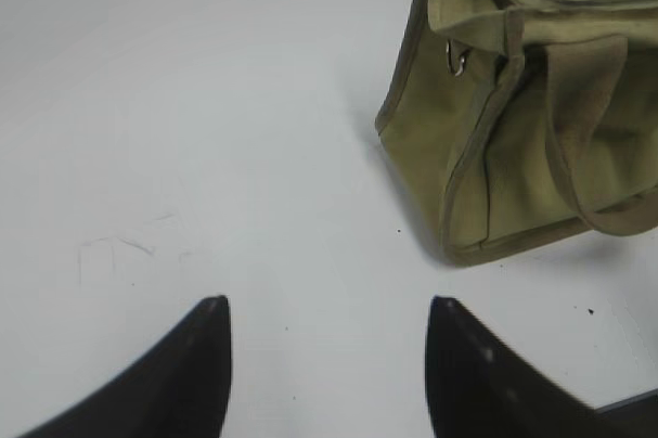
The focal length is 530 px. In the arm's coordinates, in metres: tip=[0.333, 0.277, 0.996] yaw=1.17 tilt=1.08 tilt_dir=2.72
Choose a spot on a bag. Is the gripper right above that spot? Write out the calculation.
Bag: at (511, 146)
Spot straight below the gripper: below the image
Error right in the image: about 0.106 m
Error up in the image: about 0.161 m
Image right, in the arm's axes = (cos(yaw), sin(yaw)) = (cos(1.17), sin(1.17)) = (0.390, 0.921)
Image up, in the arm's axes = (-sin(yaw), cos(yaw)) = (-0.921, 0.390)
Move = error right * image right + error up * image up = 0.106 * (0.390, 0.921) + 0.161 * (-0.921, 0.390) = (-0.107, 0.160) m
Target = tip + move = (0.333, 0.277) + (-0.107, 0.160) = (0.226, 0.437) m
Length of the move = sqrt((-0.107)^2 + 0.160^2) = 0.192 m
Lined up (within 0.02 m)? 0.192 >= 0.02, so no
